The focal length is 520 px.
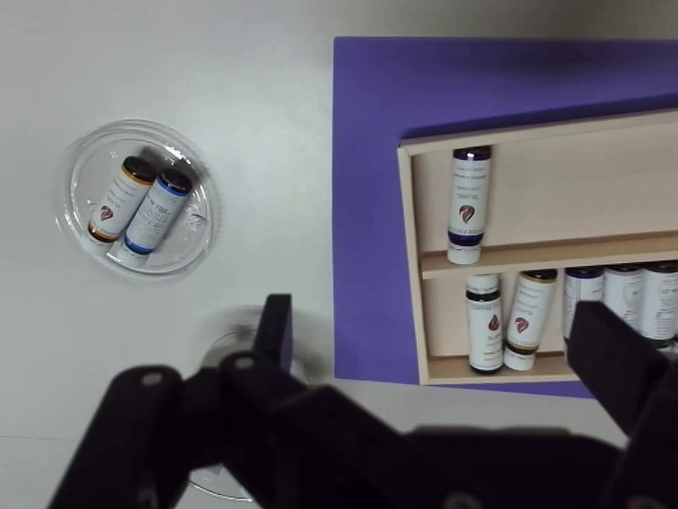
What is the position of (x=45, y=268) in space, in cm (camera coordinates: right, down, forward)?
(-23.8, 1.2, 41.9)

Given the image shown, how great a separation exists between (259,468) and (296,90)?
280 mm

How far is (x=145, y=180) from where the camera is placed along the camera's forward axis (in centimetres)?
35.4

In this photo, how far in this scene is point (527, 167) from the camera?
342 millimetres

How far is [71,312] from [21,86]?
0.591 feet

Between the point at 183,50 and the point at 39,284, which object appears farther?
the point at 39,284

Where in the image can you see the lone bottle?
(468,194)

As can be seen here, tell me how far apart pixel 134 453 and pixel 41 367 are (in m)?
0.45

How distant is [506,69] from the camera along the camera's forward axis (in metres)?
0.32

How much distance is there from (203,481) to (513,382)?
0.882 feet

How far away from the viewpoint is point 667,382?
4.29 inches

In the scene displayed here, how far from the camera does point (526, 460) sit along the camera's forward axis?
0.09 metres

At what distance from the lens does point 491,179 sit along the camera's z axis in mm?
346

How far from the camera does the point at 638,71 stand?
0.32 metres

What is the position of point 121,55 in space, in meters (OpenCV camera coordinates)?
(-0.145, -0.133, 0.346)

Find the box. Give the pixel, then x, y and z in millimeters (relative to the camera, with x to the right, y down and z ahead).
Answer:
[631, 184], at (190, -45, 339)

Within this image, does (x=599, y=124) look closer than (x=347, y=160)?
Yes

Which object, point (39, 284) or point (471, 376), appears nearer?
point (471, 376)

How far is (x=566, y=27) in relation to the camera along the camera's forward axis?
1.023 feet

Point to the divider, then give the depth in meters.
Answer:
(588,249), 0.348 meters
